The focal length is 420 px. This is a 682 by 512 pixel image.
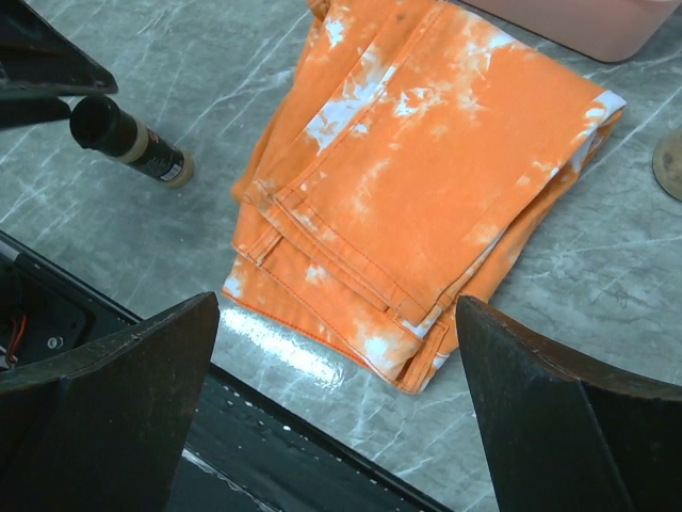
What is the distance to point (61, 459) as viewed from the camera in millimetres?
72

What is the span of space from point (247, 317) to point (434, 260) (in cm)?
17.0

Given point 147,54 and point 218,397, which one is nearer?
point 218,397

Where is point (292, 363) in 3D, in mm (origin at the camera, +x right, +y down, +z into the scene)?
(-47, 92, 352)

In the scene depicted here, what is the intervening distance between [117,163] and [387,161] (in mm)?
279

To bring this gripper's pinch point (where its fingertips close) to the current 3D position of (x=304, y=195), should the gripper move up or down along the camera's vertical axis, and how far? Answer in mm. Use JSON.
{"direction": "up", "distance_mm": 64}

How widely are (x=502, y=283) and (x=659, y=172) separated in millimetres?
144

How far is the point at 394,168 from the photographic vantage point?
330 mm

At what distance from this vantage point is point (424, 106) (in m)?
0.334

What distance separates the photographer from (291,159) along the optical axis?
0.338m

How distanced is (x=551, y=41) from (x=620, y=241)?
0.583 feet

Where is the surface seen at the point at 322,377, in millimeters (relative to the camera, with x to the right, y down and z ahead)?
(-22, 101, 346)

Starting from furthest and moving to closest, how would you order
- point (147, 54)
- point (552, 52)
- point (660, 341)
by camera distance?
point (147, 54) → point (552, 52) → point (660, 341)

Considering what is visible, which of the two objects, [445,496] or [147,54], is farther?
[147,54]

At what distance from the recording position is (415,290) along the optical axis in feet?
0.991

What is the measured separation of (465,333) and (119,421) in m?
0.101

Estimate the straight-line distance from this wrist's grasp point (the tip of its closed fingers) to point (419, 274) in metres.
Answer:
0.167

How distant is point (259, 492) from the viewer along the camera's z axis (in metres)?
0.337

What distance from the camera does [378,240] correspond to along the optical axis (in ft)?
1.058

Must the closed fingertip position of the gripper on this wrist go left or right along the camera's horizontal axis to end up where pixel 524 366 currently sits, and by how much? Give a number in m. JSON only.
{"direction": "right", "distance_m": 0.043}

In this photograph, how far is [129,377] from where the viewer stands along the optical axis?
93 millimetres

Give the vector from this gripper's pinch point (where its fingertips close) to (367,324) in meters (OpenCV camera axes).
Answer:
(0.019, 0.034, 0.163)

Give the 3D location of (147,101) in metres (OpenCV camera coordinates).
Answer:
(-0.206, -0.156, 0.426)

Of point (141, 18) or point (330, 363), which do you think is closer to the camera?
point (330, 363)

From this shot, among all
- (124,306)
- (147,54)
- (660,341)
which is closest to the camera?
(660,341)

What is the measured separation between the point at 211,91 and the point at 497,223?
0.302m

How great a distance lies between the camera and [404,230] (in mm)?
320
